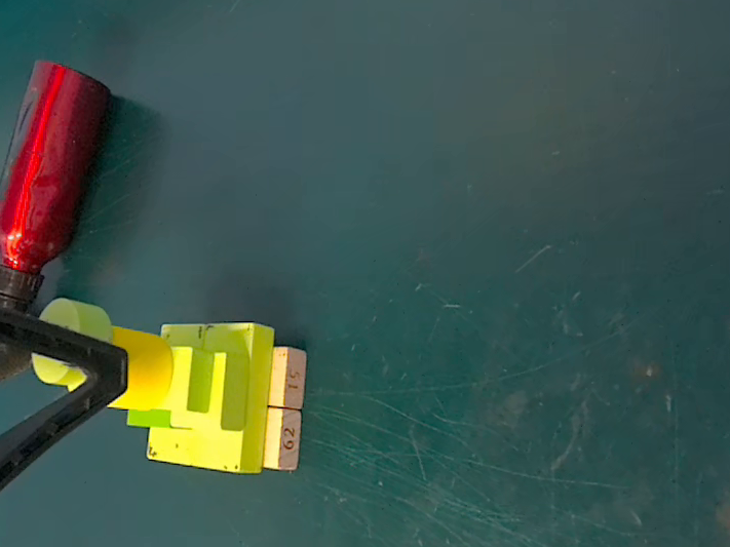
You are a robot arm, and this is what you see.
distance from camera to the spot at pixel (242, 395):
288 mm
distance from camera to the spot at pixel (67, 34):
485 mm
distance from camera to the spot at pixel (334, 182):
326 mm
